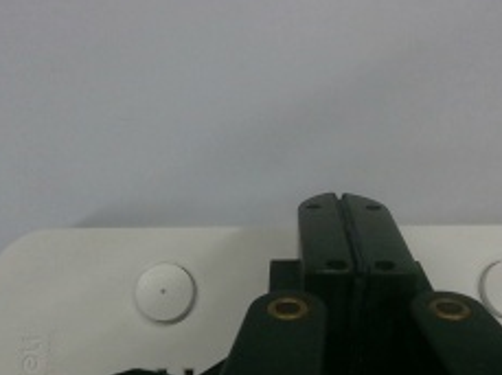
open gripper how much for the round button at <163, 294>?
1.4 cm.
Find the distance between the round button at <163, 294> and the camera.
11.6 cm.
